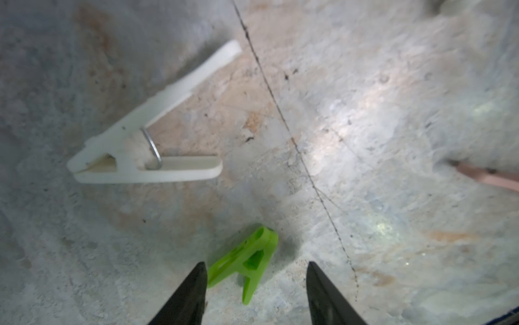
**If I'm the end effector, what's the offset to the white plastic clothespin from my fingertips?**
The end effector reaches the white plastic clothespin with its fingertips after moving 6.1 cm left, 5.6 cm up and 0.3 cm forward.

